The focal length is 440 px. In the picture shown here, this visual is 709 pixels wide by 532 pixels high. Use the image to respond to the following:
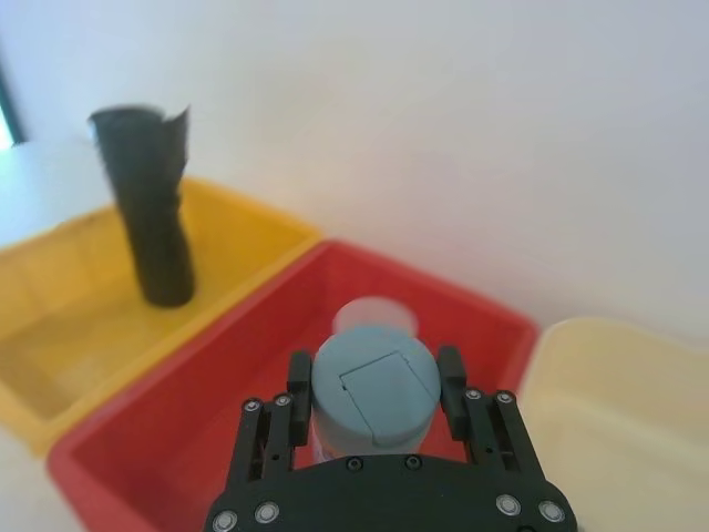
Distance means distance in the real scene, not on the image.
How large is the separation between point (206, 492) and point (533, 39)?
0.339 meters

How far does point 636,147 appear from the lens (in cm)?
27.8

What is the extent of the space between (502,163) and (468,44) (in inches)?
3.48

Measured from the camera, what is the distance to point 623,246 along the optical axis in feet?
1.030

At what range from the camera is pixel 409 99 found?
34.7 centimetres

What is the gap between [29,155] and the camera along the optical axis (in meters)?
0.556

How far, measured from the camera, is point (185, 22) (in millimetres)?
431

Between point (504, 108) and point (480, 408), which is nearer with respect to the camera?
point (480, 408)

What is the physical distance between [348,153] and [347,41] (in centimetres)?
9.5

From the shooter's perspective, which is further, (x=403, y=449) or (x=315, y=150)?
(x=315, y=150)

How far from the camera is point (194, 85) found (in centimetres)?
46.4

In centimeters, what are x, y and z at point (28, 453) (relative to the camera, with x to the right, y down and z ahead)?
(-18.3, 10.5, 24.1)

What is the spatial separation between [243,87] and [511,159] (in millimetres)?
271

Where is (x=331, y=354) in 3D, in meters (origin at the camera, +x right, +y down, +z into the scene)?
(-0.009, 0.032, 0.159)

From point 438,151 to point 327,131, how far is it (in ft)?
0.365

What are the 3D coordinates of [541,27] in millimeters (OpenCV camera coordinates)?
(116, -151, 272)

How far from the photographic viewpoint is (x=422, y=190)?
1.252ft

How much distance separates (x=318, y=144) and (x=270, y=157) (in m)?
0.064

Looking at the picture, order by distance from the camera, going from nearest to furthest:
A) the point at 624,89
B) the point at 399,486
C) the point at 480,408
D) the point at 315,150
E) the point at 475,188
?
the point at 399,486, the point at 480,408, the point at 624,89, the point at 475,188, the point at 315,150

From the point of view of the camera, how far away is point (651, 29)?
0.243 metres

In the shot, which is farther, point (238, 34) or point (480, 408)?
point (238, 34)

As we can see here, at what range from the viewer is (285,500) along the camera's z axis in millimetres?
103

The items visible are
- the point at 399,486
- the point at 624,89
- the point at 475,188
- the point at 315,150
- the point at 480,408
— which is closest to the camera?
the point at 399,486
